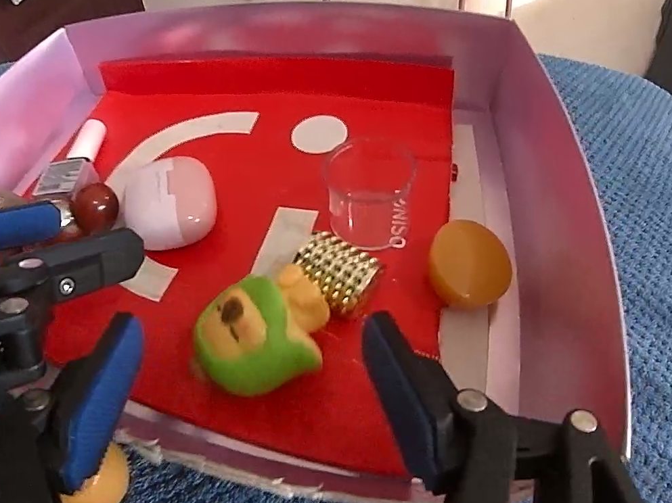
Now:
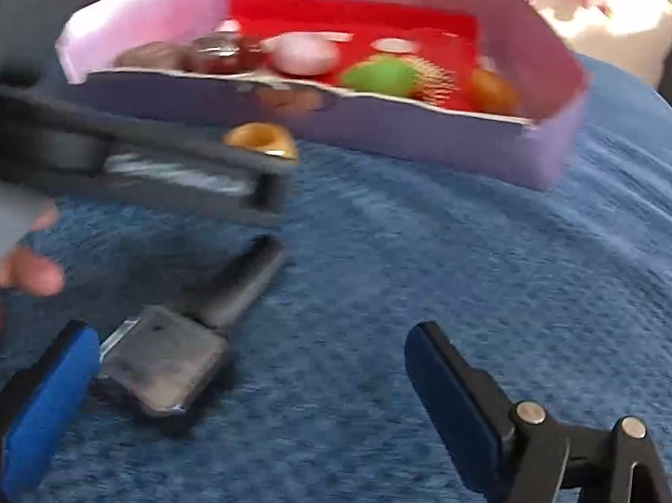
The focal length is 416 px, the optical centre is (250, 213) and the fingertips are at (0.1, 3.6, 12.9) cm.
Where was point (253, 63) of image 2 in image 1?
[104, 225]
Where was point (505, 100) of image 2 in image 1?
[477, 304]
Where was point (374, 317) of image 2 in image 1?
out of view
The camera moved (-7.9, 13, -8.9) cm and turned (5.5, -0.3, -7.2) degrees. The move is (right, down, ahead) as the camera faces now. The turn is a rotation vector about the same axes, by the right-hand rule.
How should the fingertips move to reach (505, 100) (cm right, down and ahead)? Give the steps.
In image 1: (477, 304)
Lens distortion: too large to triangulate
Depth ~ 22.6 cm
Right of the camera ~ 16.5 cm
Down from the camera ~ -7.4 cm
From the fingertips = (right, down, depth) - fingertips = (16.5, -7.4, 22.6) - (0.1, 3.6, 12.9) = (16.4, -11.0, 9.7) cm
Between the fingers? no
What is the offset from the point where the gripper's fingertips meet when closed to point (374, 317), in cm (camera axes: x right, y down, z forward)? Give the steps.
In image 1: out of view, so can't triangulate
Depth ~ 14.0 cm
Right of the camera ~ 4.4 cm
Down from the camera ~ 3.7 cm
From the fingertips = (right, down, depth) - fingertips = (4.4, 3.7, 14.0) - (0.1, 3.6, 12.9) = (4.3, 0.1, 1.1) cm
Between the fingers? maybe
